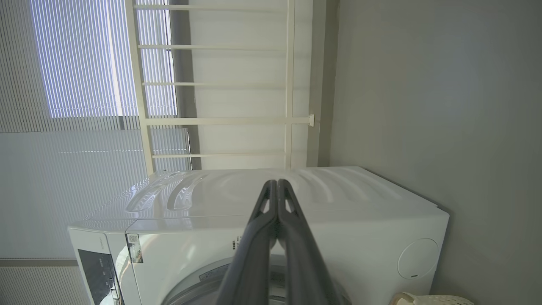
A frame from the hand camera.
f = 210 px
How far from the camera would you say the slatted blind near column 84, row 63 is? 106.7 cm
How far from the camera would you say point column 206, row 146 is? 119.2 cm
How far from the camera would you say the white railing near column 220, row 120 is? 113.4 cm
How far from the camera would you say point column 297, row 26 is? 113.9 cm
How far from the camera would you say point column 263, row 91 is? 115.3 cm
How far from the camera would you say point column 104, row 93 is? 110.9 cm
